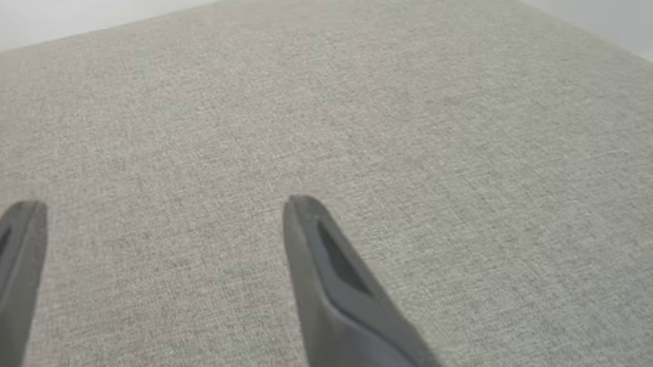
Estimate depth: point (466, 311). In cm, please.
21.2 cm
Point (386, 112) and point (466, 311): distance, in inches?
4.8 in
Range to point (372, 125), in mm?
295 mm
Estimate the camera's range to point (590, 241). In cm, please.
24.0 cm
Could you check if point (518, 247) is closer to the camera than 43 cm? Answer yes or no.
Yes
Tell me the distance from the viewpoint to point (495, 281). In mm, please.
223 mm
